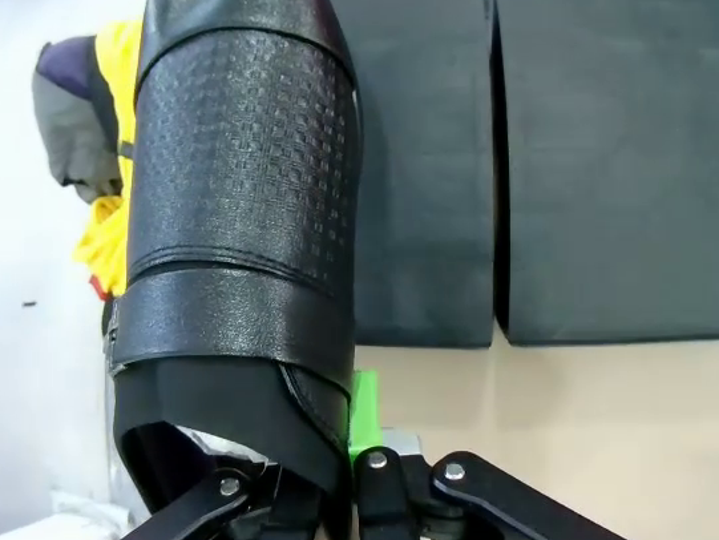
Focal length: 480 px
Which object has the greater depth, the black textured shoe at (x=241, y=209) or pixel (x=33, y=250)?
pixel (x=33, y=250)
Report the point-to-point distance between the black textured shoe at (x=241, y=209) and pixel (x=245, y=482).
2.5 inches
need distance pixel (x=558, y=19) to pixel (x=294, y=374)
9.7 inches
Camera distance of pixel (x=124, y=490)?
54.4 inches
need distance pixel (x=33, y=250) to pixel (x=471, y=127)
72.7 inches
